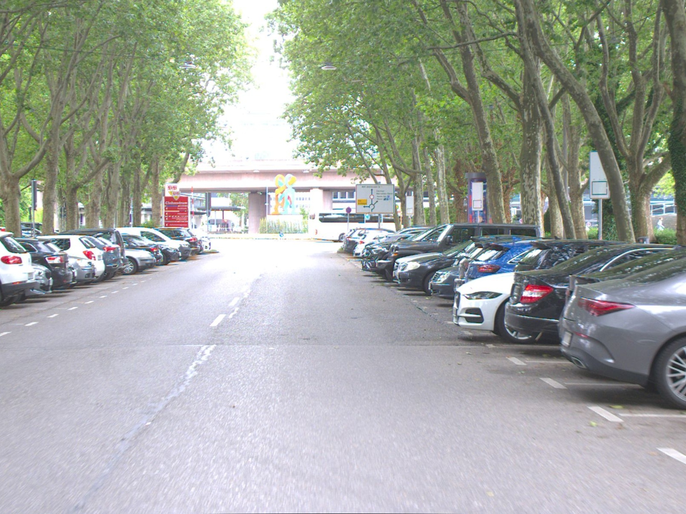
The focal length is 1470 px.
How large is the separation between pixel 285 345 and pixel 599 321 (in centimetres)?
737

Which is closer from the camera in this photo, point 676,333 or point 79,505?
point 79,505

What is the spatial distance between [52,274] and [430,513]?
23183 mm

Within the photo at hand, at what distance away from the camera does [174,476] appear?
29.7 feet

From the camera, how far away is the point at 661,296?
12.9 m

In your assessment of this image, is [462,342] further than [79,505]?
Yes

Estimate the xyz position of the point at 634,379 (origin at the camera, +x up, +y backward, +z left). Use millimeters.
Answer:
(-1053, -12771, -2524)

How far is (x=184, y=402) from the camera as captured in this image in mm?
12952

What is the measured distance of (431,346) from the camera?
19.7 m

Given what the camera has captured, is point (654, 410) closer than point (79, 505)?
No

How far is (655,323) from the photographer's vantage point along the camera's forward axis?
12710 mm

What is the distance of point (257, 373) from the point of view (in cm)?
1570

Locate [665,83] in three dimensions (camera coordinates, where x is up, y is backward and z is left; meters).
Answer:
(7.56, -64.64, -14.15)

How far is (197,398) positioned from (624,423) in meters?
3.86

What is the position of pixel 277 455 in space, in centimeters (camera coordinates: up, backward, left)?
(-133, -994, 44)

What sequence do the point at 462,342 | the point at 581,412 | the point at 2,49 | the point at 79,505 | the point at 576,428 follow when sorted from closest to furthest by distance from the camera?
the point at 79,505 → the point at 576,428 → the point at 581,412 → the point at 462,342 → the point at 2,49

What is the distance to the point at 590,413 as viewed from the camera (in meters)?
12.5

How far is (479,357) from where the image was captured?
1803 centimetres

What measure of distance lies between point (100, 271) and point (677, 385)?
2948 cm

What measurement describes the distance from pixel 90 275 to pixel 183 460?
96.3 feet

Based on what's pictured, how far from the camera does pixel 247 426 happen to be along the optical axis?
37.1ft

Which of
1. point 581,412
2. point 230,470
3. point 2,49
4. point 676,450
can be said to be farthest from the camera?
point 2,49

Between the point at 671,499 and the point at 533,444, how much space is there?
2200mm
